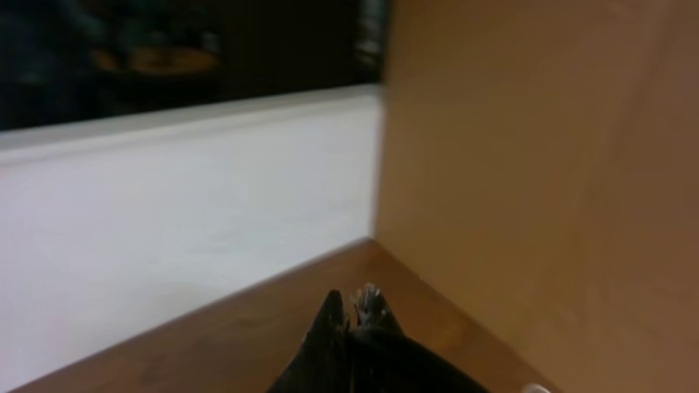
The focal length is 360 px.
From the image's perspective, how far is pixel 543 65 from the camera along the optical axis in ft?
1.612

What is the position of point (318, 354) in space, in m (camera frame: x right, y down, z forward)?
(-0.005, 0.028, 0.063)

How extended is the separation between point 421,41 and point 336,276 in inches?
20.34

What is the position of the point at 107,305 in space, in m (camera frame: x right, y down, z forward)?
(-0.399, 0.181, 0.579)

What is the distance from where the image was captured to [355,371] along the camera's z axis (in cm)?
6.0

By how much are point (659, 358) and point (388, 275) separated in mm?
476

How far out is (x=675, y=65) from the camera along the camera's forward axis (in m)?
0.392

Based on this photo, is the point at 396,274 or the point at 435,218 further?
the point at 396,274

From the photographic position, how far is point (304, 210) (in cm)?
76.3

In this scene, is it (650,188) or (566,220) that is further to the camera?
(566,220)

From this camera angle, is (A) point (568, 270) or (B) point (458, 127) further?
(B) point (458, 127)

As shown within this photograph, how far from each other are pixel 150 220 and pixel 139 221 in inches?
0.62

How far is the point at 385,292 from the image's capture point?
776 mm

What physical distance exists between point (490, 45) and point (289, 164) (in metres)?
0.400

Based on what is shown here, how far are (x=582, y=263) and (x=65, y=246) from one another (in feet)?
2.476

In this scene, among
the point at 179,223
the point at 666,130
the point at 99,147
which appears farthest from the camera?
the point at 179,223

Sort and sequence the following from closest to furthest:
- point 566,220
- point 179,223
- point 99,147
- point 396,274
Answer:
1. point 99,147
2. point 566,220
3. point 179,223
4. point 396,274

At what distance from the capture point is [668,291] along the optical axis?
45.4cm

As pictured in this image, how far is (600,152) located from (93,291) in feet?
2.529

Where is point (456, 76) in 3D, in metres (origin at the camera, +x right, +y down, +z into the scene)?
(0.182, -0.205, 0.603)

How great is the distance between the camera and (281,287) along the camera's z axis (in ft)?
2.507

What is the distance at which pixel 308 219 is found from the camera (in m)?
0.784

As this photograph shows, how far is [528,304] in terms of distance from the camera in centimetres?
61.9
